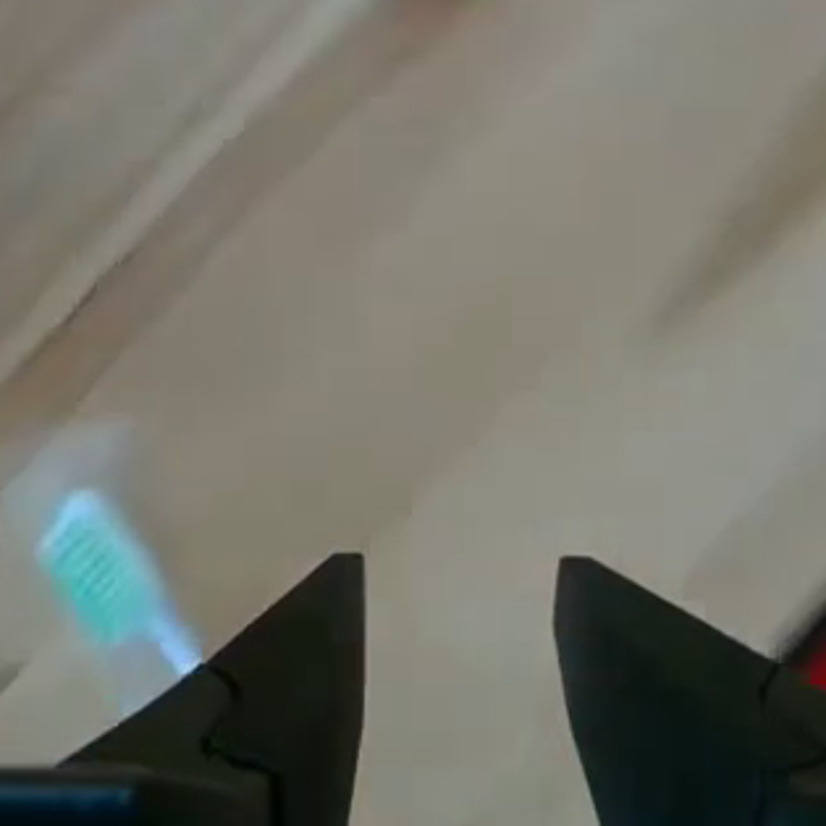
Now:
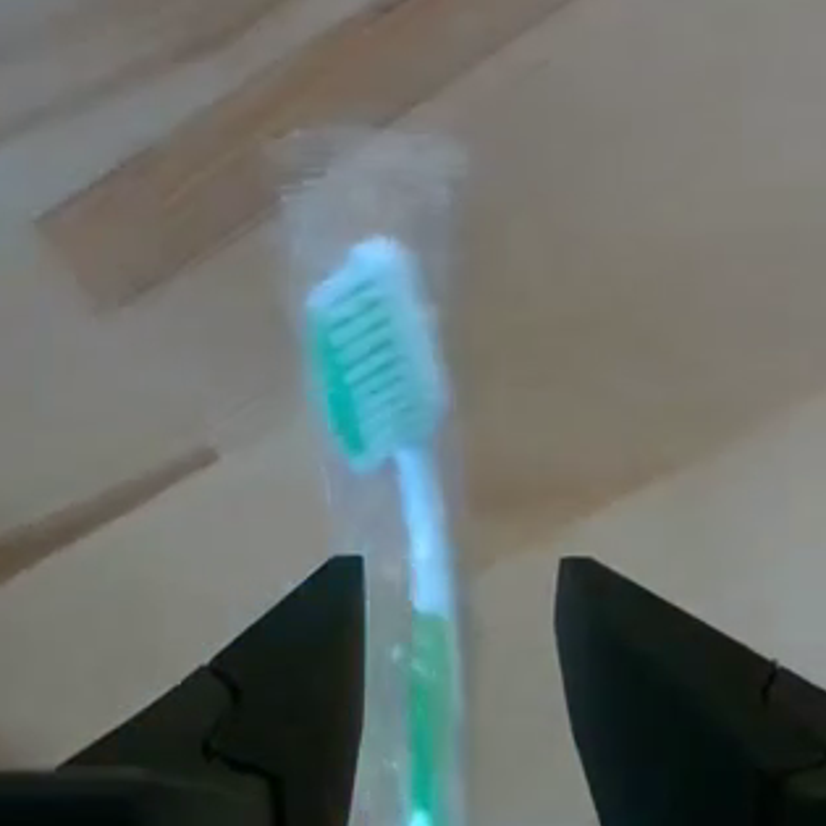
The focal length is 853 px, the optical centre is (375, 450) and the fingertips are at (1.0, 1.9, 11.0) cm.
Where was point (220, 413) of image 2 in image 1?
[9, 640]
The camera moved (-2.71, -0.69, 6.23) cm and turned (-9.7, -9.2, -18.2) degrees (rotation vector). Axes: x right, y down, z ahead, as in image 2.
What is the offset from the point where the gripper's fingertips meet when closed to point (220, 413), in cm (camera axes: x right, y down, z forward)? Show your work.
In image 1: (9, 640)
Lens distortion: small
Without the rotation = (9, 640) rotated by (9.7, 9.2, 18.2) degrees = (148, 394)
Disparity in x = 148 - 220 = -72 px
Pixels from centre = 148 - 375 = -227 px
Depth = (focal length * move right - pixels from centre * move ahead) / disparity = (853 * (-2.71) - (-227) * 6.23) / (-72) = (-2311.63 - (-1414.21)) / (-72) = -897.42 / (-72) = 12.5 cm
Right of the camera = (x - centre x) * depth / focal length = (220 - 375) * 12.5 / 853 = -2.3 cm
Down from the camera = (y - centre y) * depth / focal length = (413 - 450) * 12.5 / 853 = -0.5 cm
Offset = (right, down, depth) - fingertips = (-2.3, -0.5, 12.5) - (1.0, 1.9, 11.0) = (-3.3, -2.4, 1.5) cm
Would closing now pinch that exact spot? no
